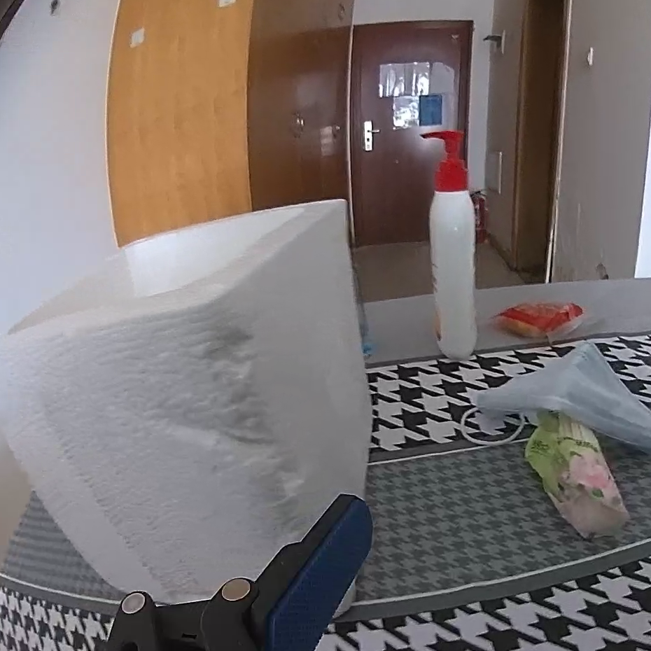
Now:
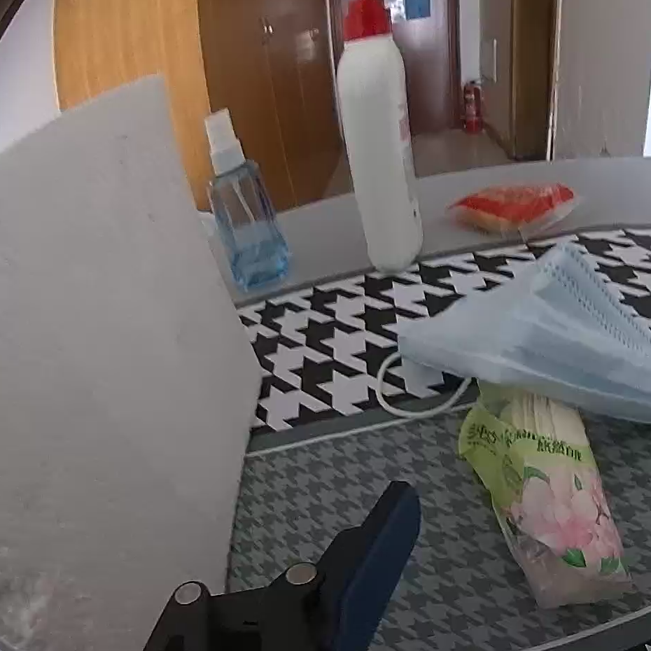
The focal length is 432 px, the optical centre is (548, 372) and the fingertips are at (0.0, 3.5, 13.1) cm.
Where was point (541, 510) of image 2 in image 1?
[580, 468]
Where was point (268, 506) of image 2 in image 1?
[390, 492]
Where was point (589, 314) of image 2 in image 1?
[602, 382]
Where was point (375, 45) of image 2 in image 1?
[460, 198]
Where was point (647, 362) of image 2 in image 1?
[635, 406]
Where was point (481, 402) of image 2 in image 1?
[539, 428]
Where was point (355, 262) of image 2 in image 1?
[428, 350]
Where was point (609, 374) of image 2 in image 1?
[613, 411]
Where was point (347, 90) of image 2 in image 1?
[440, 229]
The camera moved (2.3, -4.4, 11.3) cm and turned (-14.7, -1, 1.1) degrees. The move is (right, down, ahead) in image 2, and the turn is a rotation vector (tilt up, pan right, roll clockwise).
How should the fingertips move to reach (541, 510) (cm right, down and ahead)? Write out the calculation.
Match in image 1: (580, 468)
Lens distortion: small
Without the rotation = (580, 468) rotated by (14.7, 1, -1.1) degrees = (588, 355)
Parallax in y = 355 − 510 = -155 px
Pixels from centre = 355 − 372 = -17 px
Depth = (focal length × move down − pixels from centre × move ahead) ÷ parallax = (432 × (-4.4) − (-17) × 11.3) ÷ (-155) = (-1900.8 − (-192.1)) ÷ (-155) = -1708.7 ÷ (-155) = 11.0 cm
Right of the camera = (x − centre x) × depth ÷ focal length = (541 − 548) × 11.0 ÷ 432 = -0.2 cm
Down from the camera = (y − centre y) × depth ÷ focal length = (510 − 372) × 11.0 ÷ 432 = 3.5 cm
From the fingertips = (right, down, depth) − fingertips = (-0.2, 3.5, 11.0) − (0.0, 3.5, 13.1) = (-0.2, 0.0, -2.1) cm
Would the fingertips close on that exact spot? yes
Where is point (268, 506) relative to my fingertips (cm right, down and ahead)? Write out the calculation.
Match in image 1: (390, 492)
Lens distortion: too large to triangulate
Depth ≈ 14.2 cm
Right of the camera ≈ -11.4 cm
Down from the camera ≈ 5.4 cm
From the fingertips = (right, down, depth) − fingertips = (-11.4, 5.4, 14.2) − (0.0, 3.5, 13.1) = (-11.4, 1.9, 1.1) cm
Would the fingertips close on that exact spot? no
